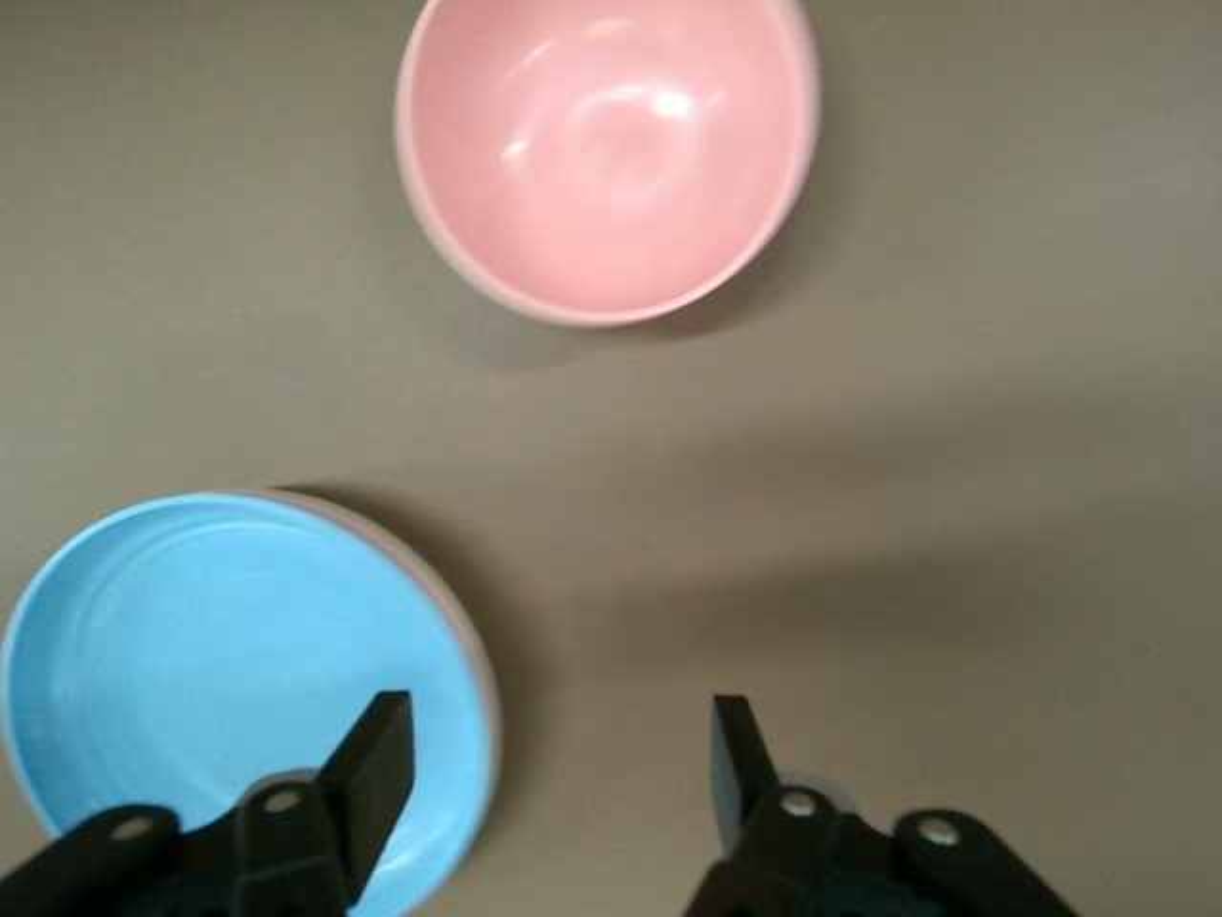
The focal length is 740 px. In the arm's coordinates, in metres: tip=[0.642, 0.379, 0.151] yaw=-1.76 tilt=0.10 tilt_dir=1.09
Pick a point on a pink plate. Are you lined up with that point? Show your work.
Pink plate: pixel (472, 640)
Spot straight below the gripper: (619, 570)
Gap right in the image ≈ -0.056 m
Gap up in the image ≈ -0.022 m
Image right, in the arm's axes = (cos(yaw), sin(yaw)) = (cos(-1.76), sin(-1.76)) = (-0.188, -0.982)
Image up, in the arm's axes = (-sin(yaw), cos(yaw)) = (0.982, -0.188)
Move = gap right * image right + gap up * image up = -0.056 * (-0.188, -0.982) + (-0.022) * (0.982, -0.188) = (-0.011, 0.059) m
Goal = tip + move = (0.642, 0.379) + (-0.011, 0.059) = (0.631, 0.438) m
Distance to move = sqrt((-0.011)^2 + 0.059^2) = 0.060 m
Lined up (within 0.02 m)? 0.060 >= 0.02, so no
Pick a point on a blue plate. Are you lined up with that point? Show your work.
Blue plate: pixel (220, 677)
Spot straight below the gripper: (619, 570)
Gap right in the image ≈ -0.177 m
Gap up in the image ≈ -0.047 m
Image right, in the arm's axes = (cos(yaw), sin(yaw)) = (cos(-1.76), sin(-1.76)) = (-0.188, -0.982)
Image up, in the arm's axes = (-sin(yaw), cos(yaw)) = (0.982, -0.188)
Move = gap right * image right + gap up * image up = -0.177 * (-0.188, -0.982) + (-0.047) * (0.982, -0.188) = (-0.013, 0.183) m
Goal = tip + move = (0.642, 0.379) + (-0.013, 0.183) = (0.629, 0.562) m
Distance to move = sqrt((-0.013)^2 + 0.183^2) = 0.183 m
Lined up (within 0.02 m)? 0.183 >= 0.02, so no
